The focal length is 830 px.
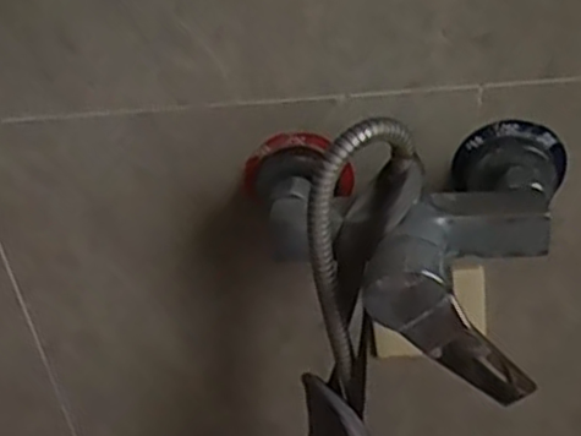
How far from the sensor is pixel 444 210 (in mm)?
508

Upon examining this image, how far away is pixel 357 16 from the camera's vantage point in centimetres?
51.6

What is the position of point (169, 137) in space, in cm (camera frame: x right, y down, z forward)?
(-8.5, -5.7, 58.4)

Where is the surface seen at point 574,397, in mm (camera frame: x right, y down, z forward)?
(239, 151, 693)

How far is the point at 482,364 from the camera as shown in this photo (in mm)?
487

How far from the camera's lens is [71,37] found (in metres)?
0.542

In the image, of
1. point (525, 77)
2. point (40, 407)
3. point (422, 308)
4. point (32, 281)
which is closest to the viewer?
point (422, 308)

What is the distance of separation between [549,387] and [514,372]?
0.719ft

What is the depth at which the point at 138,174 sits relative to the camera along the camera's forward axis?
603 millimetres

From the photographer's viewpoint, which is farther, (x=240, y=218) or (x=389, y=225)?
(x=240, y=218)

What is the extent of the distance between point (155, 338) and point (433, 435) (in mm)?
260

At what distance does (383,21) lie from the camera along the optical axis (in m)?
0.515

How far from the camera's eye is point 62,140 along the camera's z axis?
0.583m

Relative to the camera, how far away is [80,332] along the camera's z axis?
68.8 cm

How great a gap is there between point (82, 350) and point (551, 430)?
410mm

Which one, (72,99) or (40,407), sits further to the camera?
(40,407)

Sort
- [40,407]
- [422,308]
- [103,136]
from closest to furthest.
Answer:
1. [422,308]
2. [103,136]
3. [40,407]

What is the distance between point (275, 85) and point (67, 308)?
0.267 m

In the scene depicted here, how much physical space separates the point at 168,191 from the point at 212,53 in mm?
114

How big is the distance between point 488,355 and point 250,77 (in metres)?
0.236

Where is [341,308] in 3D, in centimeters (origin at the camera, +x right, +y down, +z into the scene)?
(3.3, 5.9, 53.7)

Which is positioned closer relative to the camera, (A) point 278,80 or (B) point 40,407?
(A) point 278,80

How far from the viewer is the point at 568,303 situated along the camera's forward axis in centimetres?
62.9
